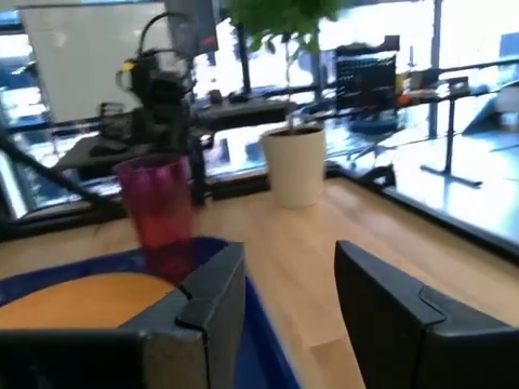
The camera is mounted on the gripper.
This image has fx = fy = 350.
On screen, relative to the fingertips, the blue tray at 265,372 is lower.
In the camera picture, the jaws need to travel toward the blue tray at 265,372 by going down.
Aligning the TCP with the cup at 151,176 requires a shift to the left.
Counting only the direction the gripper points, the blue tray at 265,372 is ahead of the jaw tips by 14 cm.
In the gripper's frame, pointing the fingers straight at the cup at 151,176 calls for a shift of 14 cm left and 7 cm down.
